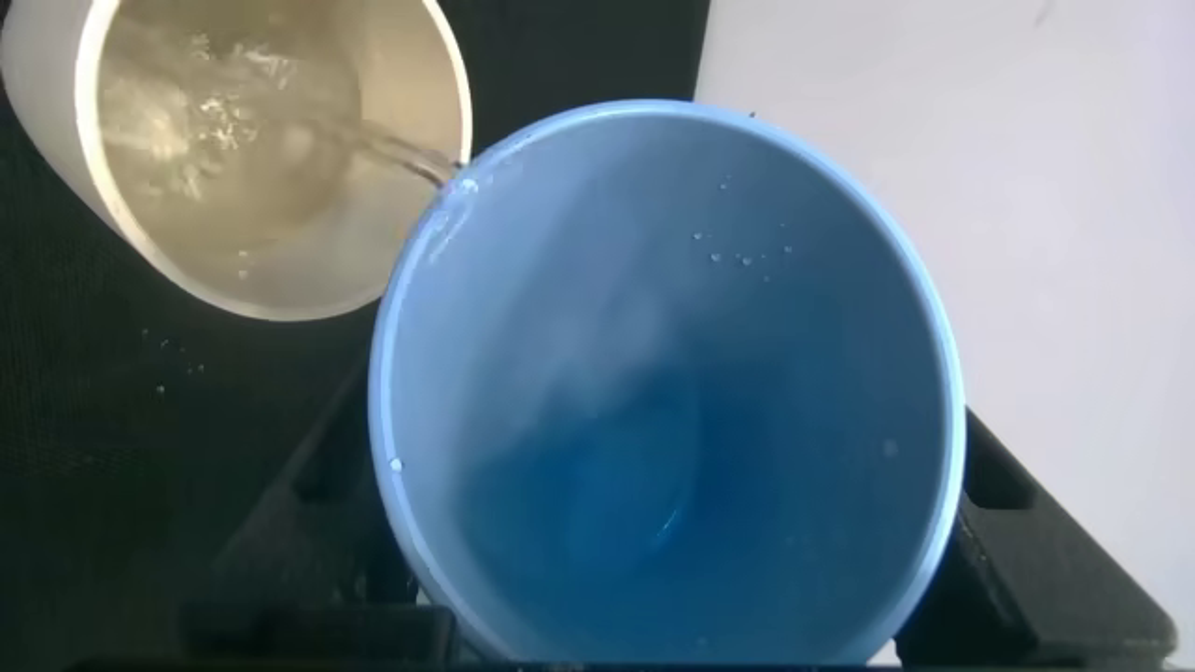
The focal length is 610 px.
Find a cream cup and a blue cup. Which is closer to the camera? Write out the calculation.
Cream cup: at (243, 150), depth ≈ 17.4 cm
Blue cup: at (663, 383), depth ≈ 12.7 cm
Compare the depths: 12.7 < 17.4
Answer: blue cup
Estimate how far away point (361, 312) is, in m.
0.26
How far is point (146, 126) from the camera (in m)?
0.16
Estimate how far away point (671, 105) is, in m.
0.08
